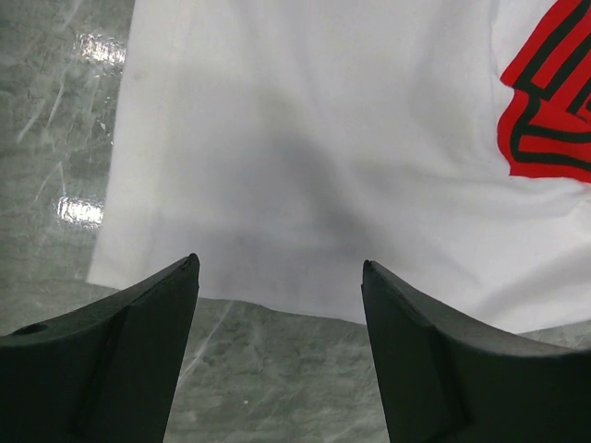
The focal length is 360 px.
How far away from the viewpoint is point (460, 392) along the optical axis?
6.2 cm

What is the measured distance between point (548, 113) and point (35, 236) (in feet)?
0.970

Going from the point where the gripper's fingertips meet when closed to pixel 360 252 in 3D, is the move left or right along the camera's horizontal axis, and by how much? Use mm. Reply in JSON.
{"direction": "right", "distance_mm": 46}

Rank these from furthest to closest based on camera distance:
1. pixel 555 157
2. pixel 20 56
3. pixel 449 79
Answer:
1. pixel 555 157
2. pixel 449 79
3. pixel 20 56

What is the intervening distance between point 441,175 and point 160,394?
18.5 centimetres

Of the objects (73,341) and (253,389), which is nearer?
(73,341)

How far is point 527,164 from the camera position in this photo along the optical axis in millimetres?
221

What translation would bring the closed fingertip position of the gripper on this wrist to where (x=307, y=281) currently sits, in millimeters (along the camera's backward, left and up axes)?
(-68, -14, -17)

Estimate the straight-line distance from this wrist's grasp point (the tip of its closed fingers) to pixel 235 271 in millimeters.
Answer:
65

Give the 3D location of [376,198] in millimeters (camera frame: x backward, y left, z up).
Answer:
(-211, -48, 15)

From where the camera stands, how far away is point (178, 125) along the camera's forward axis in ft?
0.596

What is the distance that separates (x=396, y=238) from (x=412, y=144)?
56 millimetres

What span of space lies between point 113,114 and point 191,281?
3.79 inches

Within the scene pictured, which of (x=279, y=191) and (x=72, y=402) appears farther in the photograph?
(x=279, y=191)

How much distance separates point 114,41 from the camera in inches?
6.59

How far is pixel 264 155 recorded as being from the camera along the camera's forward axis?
0.193 metres

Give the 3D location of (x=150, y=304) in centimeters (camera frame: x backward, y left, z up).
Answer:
(-10.1, 4.0, -2.3)

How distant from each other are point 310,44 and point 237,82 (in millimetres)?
42

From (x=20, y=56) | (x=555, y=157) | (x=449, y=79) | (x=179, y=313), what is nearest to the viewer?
(x=179, y=313)

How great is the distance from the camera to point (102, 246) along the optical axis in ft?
0.623

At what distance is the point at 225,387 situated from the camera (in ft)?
0.738

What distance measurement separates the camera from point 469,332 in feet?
0.249

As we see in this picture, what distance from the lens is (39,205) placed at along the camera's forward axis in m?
0.179

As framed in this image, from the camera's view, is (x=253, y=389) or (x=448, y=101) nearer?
(x=448, y=101)

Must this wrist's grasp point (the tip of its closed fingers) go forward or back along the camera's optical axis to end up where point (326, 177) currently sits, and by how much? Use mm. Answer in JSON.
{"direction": "forward", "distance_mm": 53}

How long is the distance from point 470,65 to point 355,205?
10.2cm

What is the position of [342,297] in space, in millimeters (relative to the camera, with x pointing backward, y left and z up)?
(-224, -30, -46)
